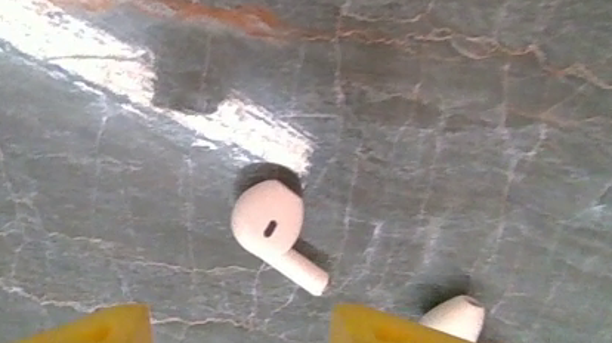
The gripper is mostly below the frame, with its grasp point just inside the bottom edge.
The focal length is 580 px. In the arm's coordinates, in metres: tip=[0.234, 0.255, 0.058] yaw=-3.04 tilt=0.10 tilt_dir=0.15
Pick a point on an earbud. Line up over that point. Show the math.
Earbud: pixel (268, 210)
Where the gripper would land: (257, 200)
Gap right in the image ≈ 0.003 m
Gap up in the image ≈ -0.002 m
Image right, in the arm's axes = (cos(yaw), sin(yaw)) = (cos(-3.04), sin(-3.04)) = (-0.995, -0.101)
Image up, in the arm's axes = (-sin(yaw), cos(yaw)) = (0.101, -0.995)
Move = gap right × image right + gap up × image up = 0.003 × (-0.995, -0.101) + (-0.002) × (0.101, -0.995) = (-0.003, 0.002) m
Goal = tip + move = (0.234, 0.255) + (-0.003, 0.002) = (0.231, 0.257) m
Length of the move = √((-0.003)² + 0.002²) = 0.004 m
Already lined up (within 0.02 m)? 0.004 < 0.02, so yes
